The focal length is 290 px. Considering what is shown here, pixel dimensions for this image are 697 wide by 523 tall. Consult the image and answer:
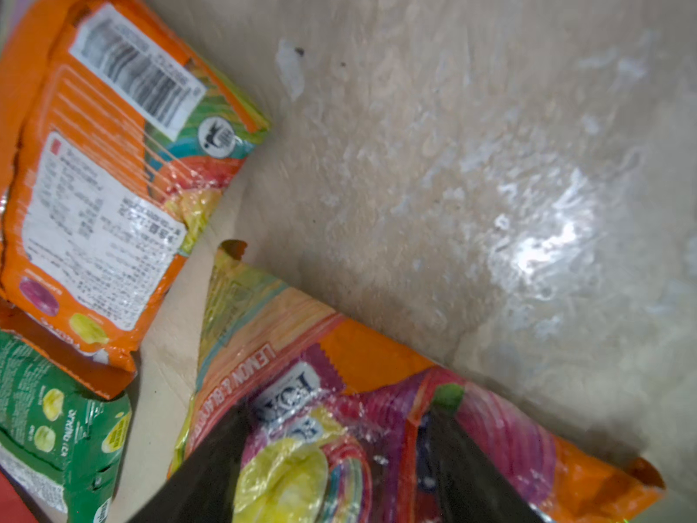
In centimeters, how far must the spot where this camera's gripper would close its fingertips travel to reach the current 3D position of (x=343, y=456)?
1.2

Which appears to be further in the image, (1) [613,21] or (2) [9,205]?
(2) [9,205]

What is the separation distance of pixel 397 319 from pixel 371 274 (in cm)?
1.8

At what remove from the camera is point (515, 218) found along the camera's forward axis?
0.09 metres

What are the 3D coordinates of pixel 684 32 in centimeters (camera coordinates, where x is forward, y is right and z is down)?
(6.7, 7.4, -4.7)

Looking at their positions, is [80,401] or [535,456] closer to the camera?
[535,456]

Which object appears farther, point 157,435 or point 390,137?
point 157,435

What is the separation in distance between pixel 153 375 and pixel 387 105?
0.17 metres

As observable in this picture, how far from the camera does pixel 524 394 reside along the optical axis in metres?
0.10

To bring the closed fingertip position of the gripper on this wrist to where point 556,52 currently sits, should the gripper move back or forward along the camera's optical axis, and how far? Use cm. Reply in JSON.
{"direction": "back", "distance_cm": 2.1}

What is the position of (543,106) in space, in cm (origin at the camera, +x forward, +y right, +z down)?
(7.7, 5.0, -3.7)

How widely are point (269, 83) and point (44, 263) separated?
0.364 feet

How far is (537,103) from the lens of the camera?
0.253 ft

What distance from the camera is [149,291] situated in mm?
112

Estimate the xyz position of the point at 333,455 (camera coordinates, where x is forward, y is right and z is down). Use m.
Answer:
(0.083, -0.005, 0.051)

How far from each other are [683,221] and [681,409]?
0.173ft

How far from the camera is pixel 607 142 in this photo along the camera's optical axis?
7.6 centimetres

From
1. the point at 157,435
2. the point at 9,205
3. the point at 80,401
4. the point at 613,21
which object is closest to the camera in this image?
the point at 613,21

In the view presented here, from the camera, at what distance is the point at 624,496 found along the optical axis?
8.8 centimetres

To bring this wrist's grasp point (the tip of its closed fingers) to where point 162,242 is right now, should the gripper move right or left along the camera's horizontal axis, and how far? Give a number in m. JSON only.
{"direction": "left", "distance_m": 0.061}

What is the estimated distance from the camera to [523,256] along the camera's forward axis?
89 mm

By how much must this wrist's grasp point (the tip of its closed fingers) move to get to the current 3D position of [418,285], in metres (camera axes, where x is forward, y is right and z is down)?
(0.005, 0.028, -0.042)

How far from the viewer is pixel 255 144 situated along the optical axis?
0.297 ft

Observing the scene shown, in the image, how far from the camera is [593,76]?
0.240 feet

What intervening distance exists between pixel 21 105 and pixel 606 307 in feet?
0.60

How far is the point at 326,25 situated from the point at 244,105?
0.106 ft

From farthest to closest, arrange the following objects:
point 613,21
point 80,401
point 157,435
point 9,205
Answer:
point 157,435 → point 80,401 → point 9,205 → point 613,21
